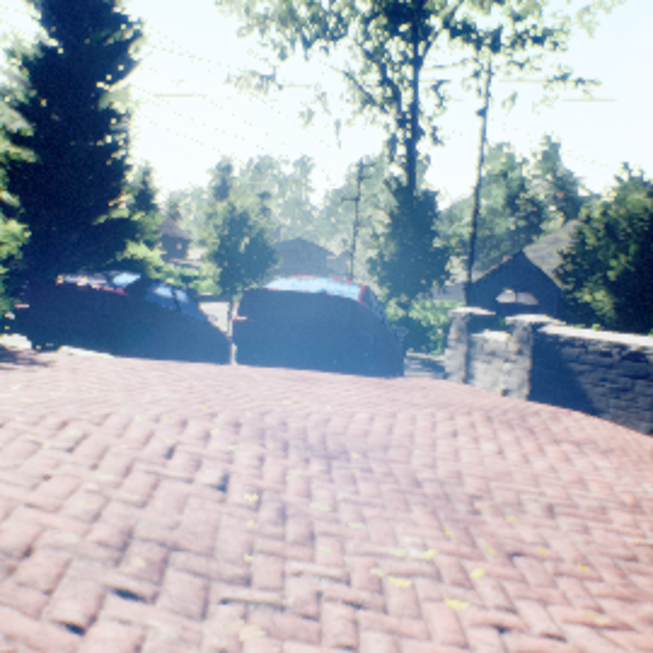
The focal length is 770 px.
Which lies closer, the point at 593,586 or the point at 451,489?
the point at 593,586

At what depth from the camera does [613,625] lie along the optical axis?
3.26 metres

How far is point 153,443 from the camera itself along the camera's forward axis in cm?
497

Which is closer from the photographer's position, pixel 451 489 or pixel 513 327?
pixel 451 489

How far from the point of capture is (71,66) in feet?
61.5

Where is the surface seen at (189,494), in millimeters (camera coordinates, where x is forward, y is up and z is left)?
(4103, -887, 733)

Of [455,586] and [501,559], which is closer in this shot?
[455,586]

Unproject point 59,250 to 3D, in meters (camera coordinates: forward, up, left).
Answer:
(18.94, 1.90, 6.66)

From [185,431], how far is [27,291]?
26.9 ft

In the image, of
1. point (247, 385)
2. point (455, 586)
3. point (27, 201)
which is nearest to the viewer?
point (455, 586)

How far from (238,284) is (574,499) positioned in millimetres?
30163

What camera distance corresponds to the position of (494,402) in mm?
8052

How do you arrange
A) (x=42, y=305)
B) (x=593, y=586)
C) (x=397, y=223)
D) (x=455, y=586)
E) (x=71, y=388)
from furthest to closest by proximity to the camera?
(x=397, y=223), (x=42, y=305), (x=71, y=388), (x=593, y=586), (x=455, y=586)

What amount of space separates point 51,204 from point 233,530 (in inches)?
706

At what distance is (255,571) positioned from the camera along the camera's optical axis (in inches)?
129

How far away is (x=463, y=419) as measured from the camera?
269 inches

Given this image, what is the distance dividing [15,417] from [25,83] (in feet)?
54.8

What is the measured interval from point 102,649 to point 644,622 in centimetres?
222

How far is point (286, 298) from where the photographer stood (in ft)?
34.3

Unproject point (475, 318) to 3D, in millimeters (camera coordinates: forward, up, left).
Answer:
(9677, 115, -1826)

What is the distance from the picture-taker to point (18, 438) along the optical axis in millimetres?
4723

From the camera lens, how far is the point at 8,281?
758 inches

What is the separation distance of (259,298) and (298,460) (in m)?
5.75
